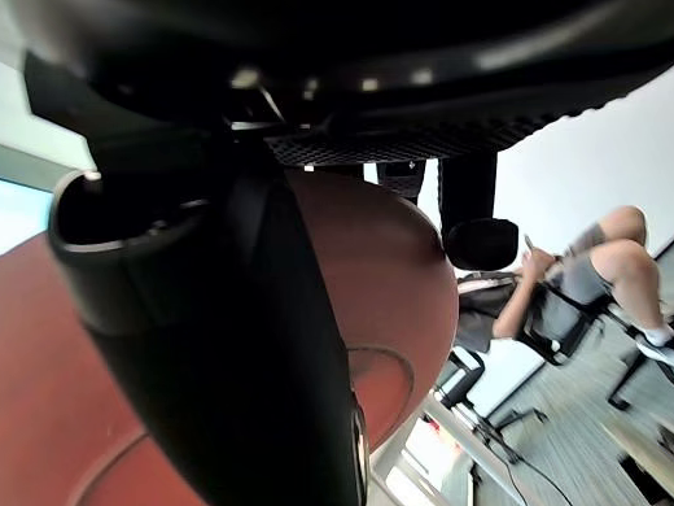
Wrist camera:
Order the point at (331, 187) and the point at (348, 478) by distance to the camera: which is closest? The point at (348, 478)
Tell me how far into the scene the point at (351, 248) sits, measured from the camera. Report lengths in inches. 3.8 inches
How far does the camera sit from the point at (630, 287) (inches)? 48.0 inches
